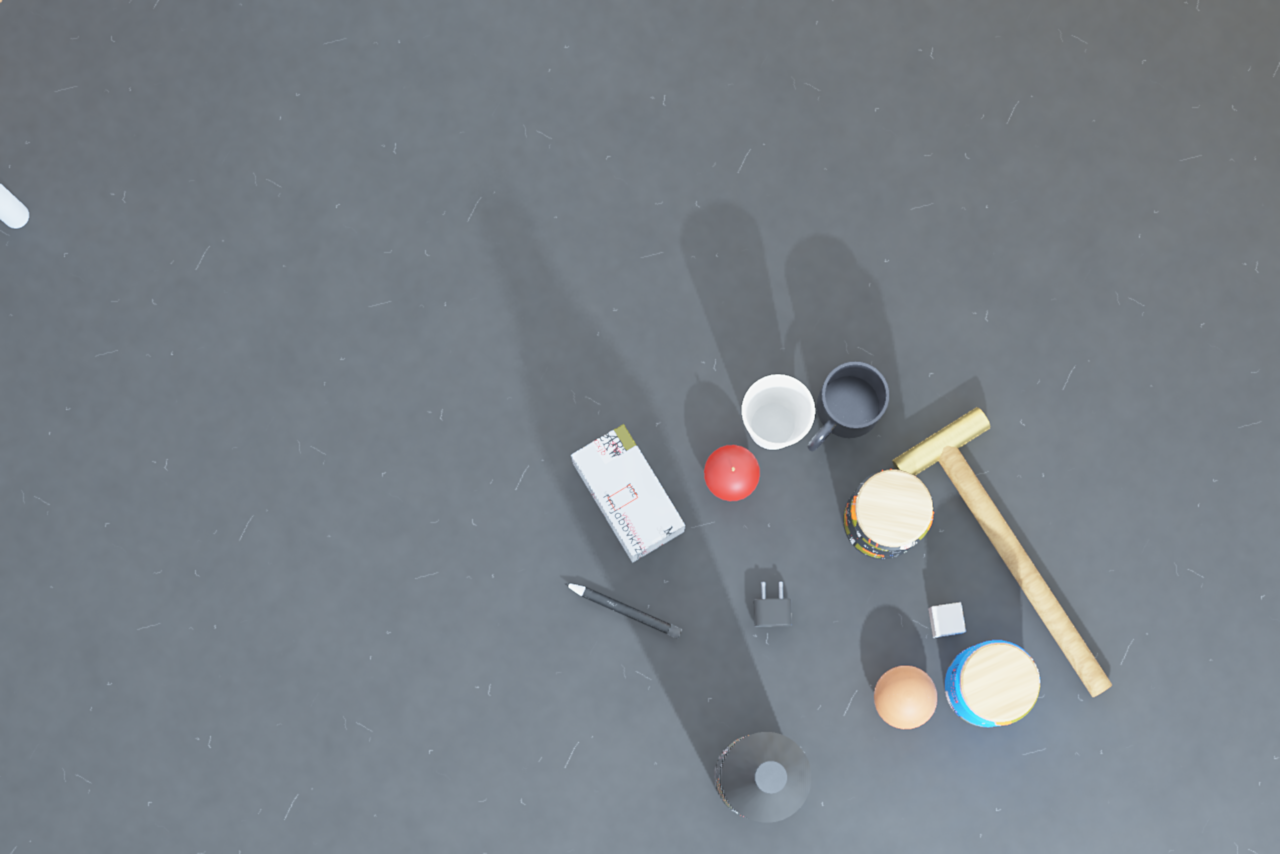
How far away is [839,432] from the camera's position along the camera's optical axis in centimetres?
258.7

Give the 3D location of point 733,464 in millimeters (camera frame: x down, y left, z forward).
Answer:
(40, -100, 2554)

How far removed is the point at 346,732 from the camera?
256.8 cm

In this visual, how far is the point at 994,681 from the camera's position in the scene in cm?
246.5

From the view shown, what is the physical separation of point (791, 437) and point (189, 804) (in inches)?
29.89

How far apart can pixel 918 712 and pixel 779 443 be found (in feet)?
1.085

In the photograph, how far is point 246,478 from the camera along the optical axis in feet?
8.553

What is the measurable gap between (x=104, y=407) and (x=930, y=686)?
948mm

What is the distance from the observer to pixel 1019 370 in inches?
103.34

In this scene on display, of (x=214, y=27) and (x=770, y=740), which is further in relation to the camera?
(x=214, y=27)

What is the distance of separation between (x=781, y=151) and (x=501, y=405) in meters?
0.422

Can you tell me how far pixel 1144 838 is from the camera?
2.552 m

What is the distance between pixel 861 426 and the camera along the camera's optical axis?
253.5cm

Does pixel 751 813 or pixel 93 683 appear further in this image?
pixel 93 683

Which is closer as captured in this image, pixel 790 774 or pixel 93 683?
pixel 790 774

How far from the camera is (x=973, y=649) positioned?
2488 millimetres

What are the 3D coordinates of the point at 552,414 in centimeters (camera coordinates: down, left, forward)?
(-1.4, 9.6, 261.7)
